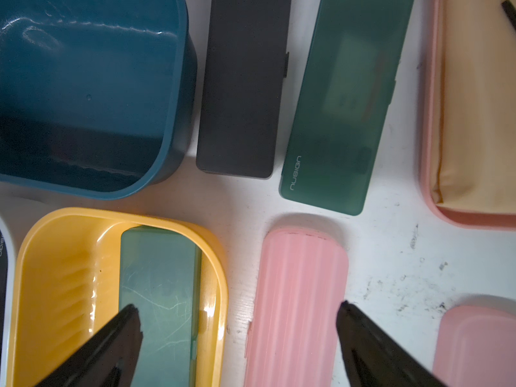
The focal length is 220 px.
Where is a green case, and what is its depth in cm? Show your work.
Position in the image: (339, 111)
Opposite edges: (300, 89), (387, 109)
Size in the image = sqrt((387 - 300)^2 + (109 - 89)^2) = 89 px
True size ≈ 7.0 cm
Depth = focal length * true size / size in the image = 220 * 7.0 / 89 = 17.3 cm
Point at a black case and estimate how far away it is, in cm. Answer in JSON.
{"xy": [242, 90], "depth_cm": 18.3}
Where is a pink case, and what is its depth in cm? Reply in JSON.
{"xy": [295, 301], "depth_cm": 19.6}
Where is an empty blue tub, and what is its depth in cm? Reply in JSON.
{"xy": [61, 83], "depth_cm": 22.2}
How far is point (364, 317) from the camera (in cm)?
8.1
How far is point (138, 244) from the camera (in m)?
0.191
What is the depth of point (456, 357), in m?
0.182
